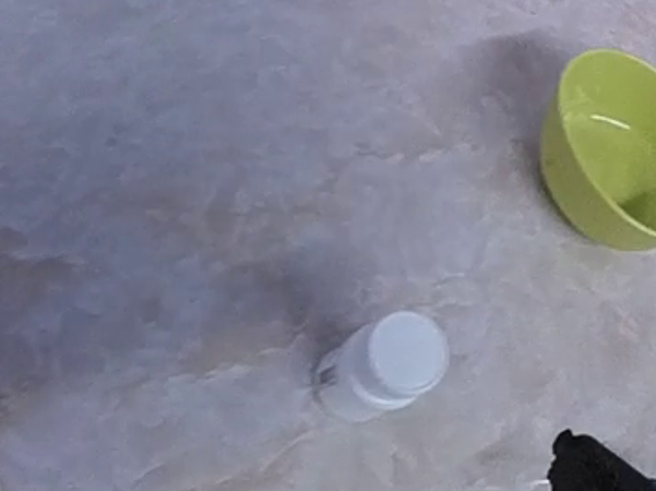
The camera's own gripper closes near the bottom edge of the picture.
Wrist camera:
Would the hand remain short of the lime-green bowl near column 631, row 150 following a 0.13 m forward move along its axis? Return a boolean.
true

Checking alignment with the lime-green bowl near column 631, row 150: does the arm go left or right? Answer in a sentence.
Relative to my fingers, the lime-green bowl near column 631, row 150 is on my right.

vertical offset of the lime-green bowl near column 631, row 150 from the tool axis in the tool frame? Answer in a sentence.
The gripper's vertical error to the lime-green bowl near column 631, row 150, expressed in its own frame, is 0.053 m down.

